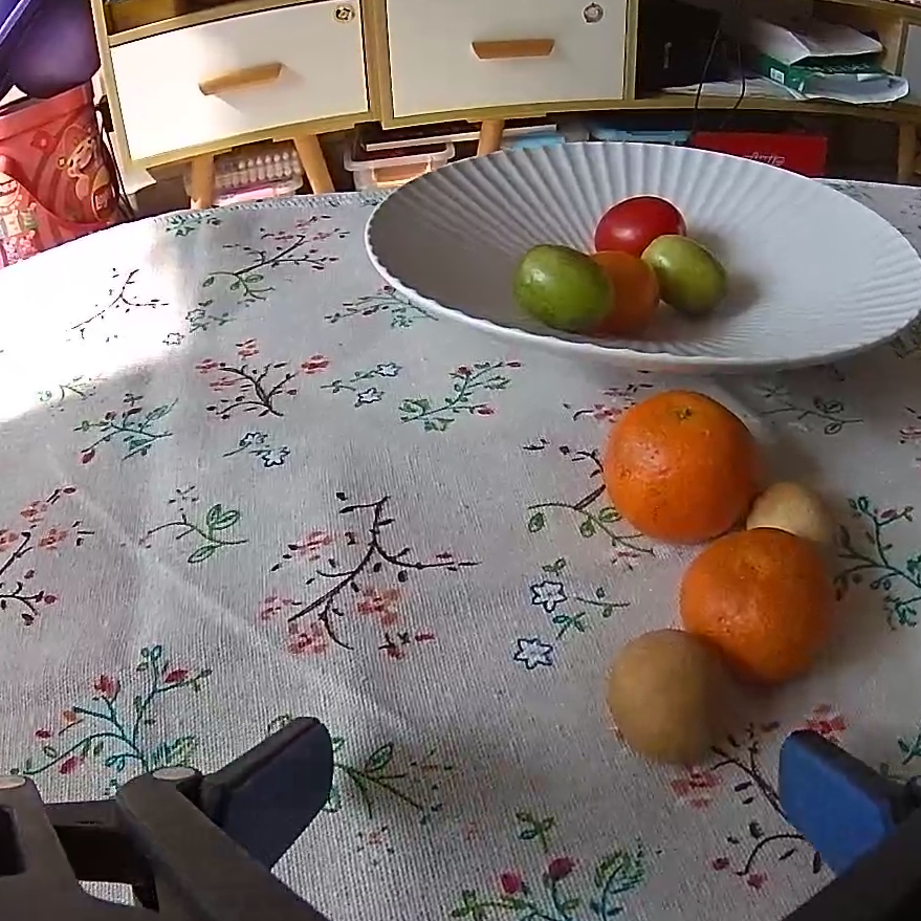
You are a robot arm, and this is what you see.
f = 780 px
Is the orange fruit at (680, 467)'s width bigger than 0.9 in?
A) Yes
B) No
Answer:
A) Yes
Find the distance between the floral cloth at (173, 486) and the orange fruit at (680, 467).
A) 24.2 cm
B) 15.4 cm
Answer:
B) 15.4 cm
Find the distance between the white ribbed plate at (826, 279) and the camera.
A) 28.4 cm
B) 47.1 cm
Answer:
A) 28.4 cm
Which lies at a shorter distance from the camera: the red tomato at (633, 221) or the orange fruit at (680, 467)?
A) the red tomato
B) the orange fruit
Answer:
B) the orange fruit
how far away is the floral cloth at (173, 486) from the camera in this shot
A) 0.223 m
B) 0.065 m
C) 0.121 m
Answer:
A) 0.223 m
